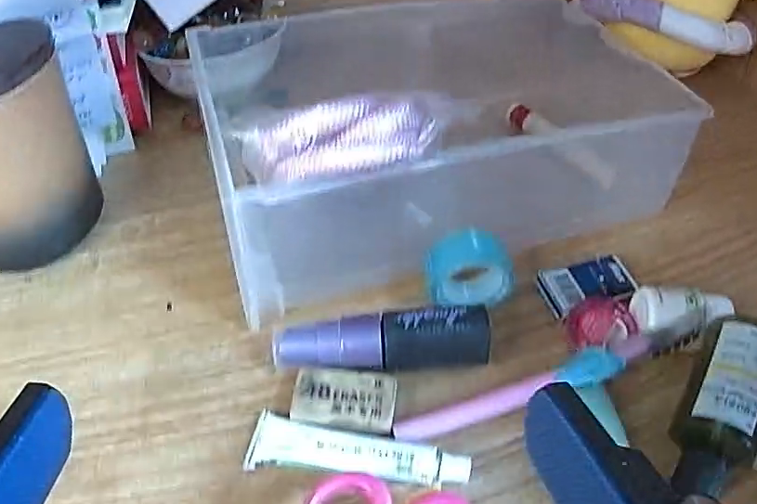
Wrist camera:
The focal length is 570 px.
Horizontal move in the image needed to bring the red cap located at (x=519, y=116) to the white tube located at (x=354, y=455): left.
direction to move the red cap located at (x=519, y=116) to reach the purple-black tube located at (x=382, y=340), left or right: left
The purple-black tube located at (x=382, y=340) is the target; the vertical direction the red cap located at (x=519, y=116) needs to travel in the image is down.
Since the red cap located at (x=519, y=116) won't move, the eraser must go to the right in the image to meet it.
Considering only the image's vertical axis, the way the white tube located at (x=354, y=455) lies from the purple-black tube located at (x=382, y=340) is down.
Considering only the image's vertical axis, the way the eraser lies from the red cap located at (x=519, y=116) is down.
